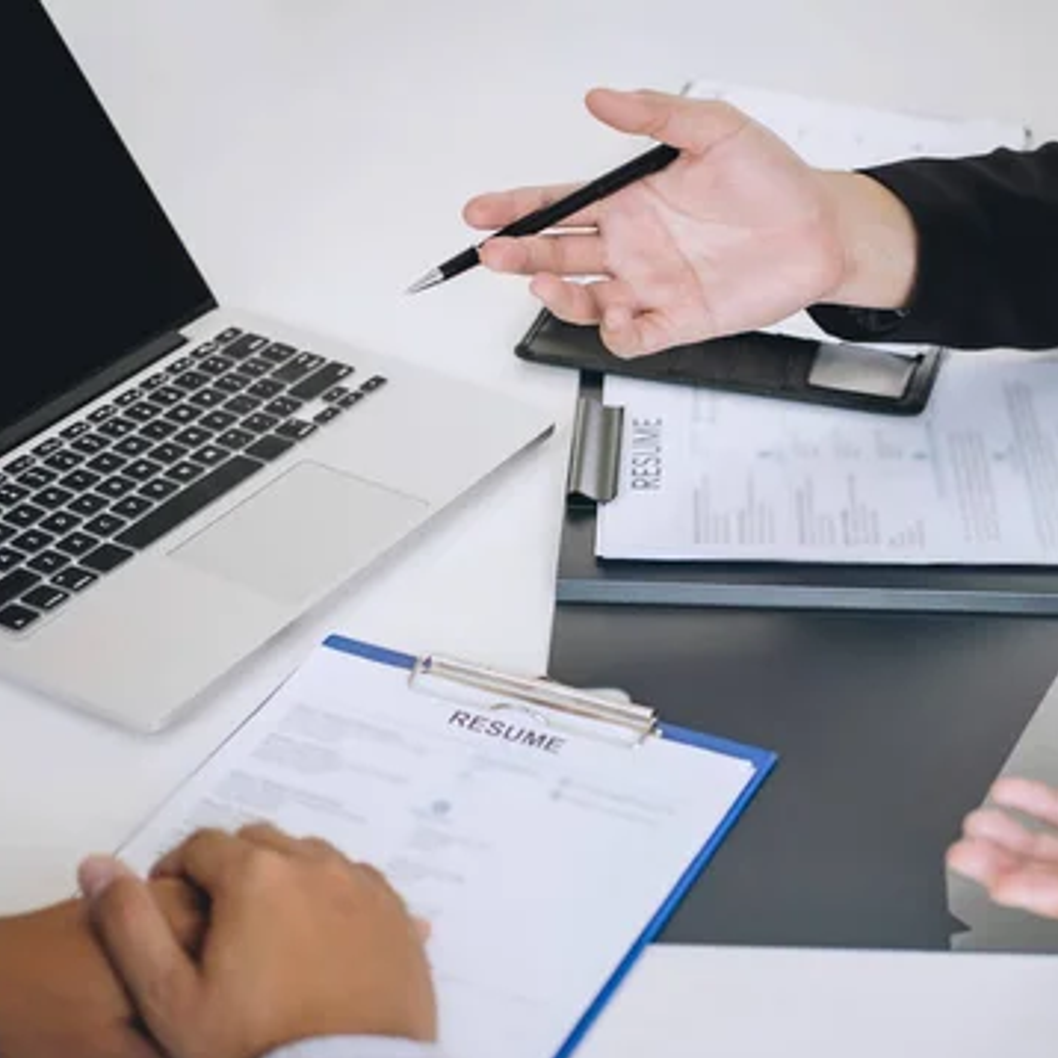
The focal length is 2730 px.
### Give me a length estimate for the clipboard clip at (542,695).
roughly 10 cm

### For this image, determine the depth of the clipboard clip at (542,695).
roughly 114 cm

